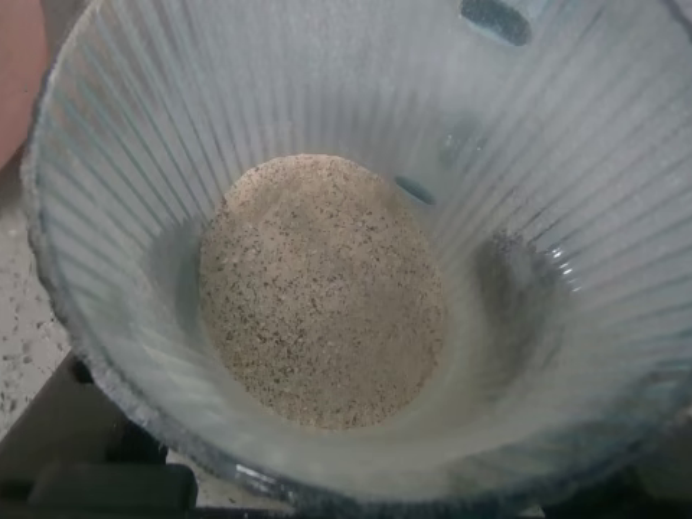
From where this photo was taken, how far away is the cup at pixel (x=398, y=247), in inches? 6.6 in
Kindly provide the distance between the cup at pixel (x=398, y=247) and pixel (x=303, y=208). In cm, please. 3.6 cm
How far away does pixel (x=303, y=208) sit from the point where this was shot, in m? 0.168 m
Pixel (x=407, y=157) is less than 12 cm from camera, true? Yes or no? No
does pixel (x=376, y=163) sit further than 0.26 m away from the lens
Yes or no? No
